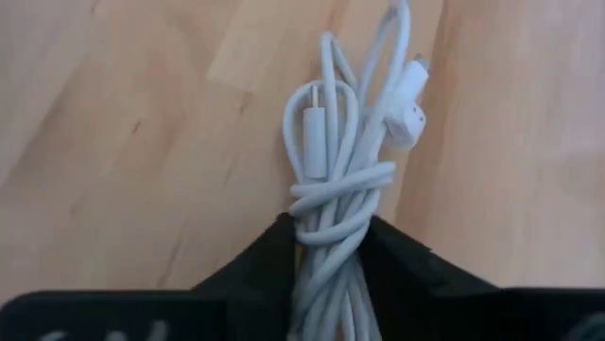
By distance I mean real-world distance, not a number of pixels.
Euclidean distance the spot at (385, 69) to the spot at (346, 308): 10.0 cm.
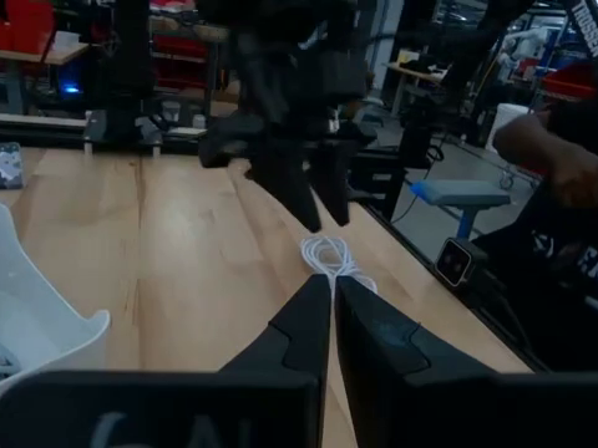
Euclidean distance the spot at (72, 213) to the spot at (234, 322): 27.1 cm.
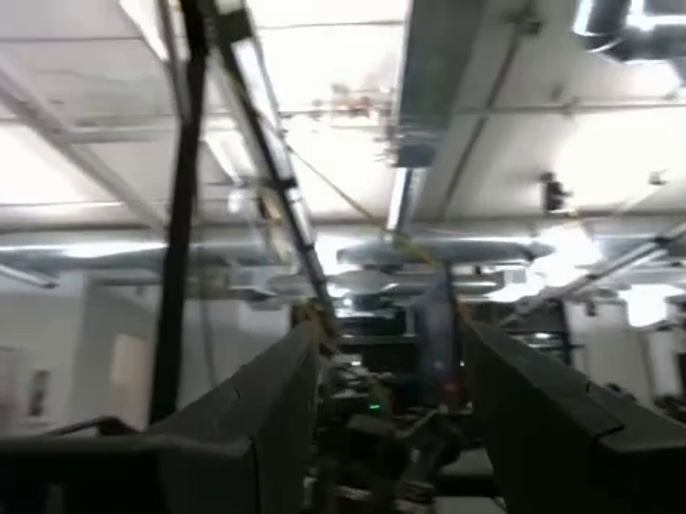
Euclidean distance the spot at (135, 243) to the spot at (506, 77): 377.5 cm.
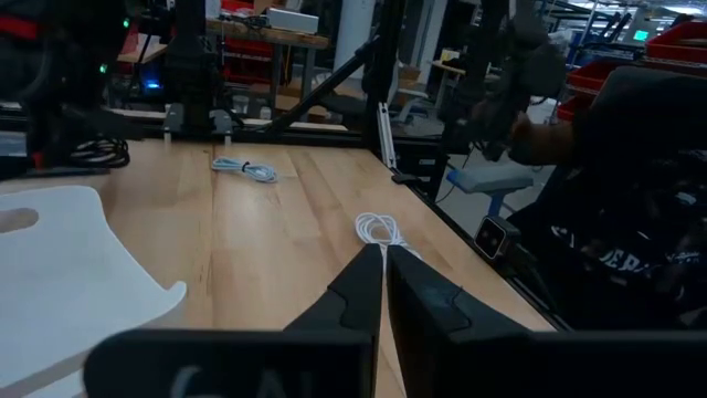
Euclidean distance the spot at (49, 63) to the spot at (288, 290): 34.3 cm.
